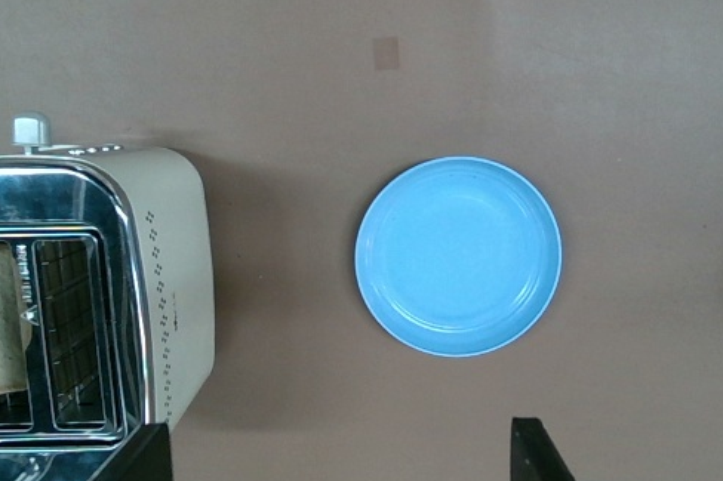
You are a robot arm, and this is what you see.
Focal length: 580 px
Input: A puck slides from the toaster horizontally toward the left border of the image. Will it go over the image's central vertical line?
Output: no
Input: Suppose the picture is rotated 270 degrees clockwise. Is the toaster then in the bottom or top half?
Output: bottom
